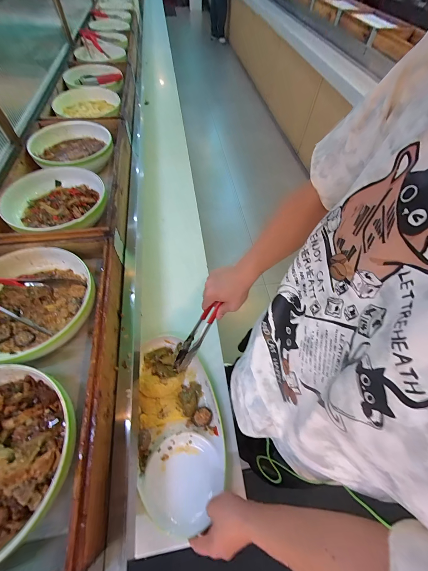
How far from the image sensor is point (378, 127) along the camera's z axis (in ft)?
0.826

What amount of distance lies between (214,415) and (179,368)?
5.10 inches

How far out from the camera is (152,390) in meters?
0.527

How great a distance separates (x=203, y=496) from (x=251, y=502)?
11.9 centimetres

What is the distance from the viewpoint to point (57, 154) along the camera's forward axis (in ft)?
2.457

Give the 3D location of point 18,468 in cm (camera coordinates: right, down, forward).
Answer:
(-26.5, 24.8, 31.7)

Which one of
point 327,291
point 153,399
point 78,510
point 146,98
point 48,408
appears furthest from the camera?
point 146,98

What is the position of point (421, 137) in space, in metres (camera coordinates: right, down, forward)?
(0.152, -0.108, 0.172)

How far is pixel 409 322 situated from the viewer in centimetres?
15.5

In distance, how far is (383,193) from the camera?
0.636ft

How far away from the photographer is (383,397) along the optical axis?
163 millimetres

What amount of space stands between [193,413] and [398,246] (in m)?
0.492

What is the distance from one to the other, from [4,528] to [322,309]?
1.554 ft

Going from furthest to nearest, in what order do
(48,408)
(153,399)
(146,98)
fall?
(146,98)
(153,399)
(48,408)

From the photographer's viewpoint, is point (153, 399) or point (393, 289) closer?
point (393, 289)

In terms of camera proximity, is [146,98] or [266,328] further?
[146,98]

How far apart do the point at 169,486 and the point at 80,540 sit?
0.729ft

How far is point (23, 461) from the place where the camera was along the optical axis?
32.2cm

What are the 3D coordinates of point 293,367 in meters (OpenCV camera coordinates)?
(0.099, 0.102, 0.290)

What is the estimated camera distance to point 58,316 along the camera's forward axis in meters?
0.477

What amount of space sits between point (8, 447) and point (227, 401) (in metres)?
0.395

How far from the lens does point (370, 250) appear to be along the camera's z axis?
0.200 m

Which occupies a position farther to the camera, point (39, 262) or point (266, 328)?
point (39, 262)
